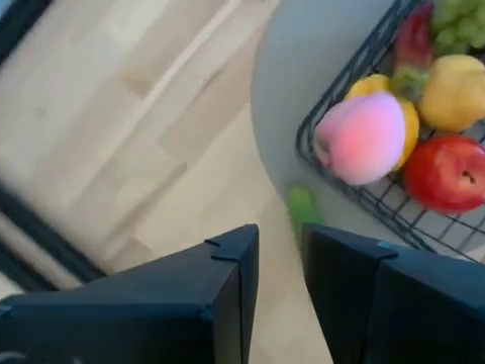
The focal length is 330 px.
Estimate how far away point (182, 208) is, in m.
0.391
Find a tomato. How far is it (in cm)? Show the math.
Pixel: (451, 172)
Endpoints: (438, 211), (463, 136)
Size in the image = √((463 − 438)² + (211 − 136)²) = 79 px
Real size ≈ 7.7 cm
Distance from the camera = focal length × real size ÷ size in the image = 330 × 7.7 ÷ 79 = 32.2 cm
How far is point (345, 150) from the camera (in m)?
0.266
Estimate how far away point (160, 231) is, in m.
0.393
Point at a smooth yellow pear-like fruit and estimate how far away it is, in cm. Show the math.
Pixel: (462, 91)
Endpoints: (449, 130), (476, 59)
Size in the image = √((476 − 449)² + (130 − 59)²) = 76 px
Real size ≈ 7.3 cm
Distance from the camera = focal length × real size ÷ size in the image = 330 × 7.3 ÷ 76 = 31.7 cm
